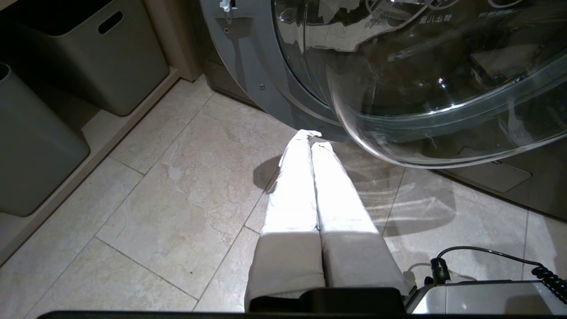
Query: Guess how far the surface at (175, 244) is from the lens.
a. 1.512 meters
b. 0.780 meters
c. 2.933 meters
d. 5.688 meters
Result: b.
Query: Please report the distance between the lens and the surface at (456, 231).
a. 0.778 meters
b. 0.513 meters
c. 1.180 meters
Result: a.
Query: Judge whether the surface at (153, 112) lies more than 1.4 meters away from the camera.
a. No
b. Yes
Result: a.
Query: how far away is the surface at (35, 125) from the camera in this shot
a. 0.681 meters
b. 0.320 meters
Result: a.
Query: How far into the scene is the surface at (180, 286), counting from the camera?
a. 1.569 meters
b. 0.728 meters
Result: b.
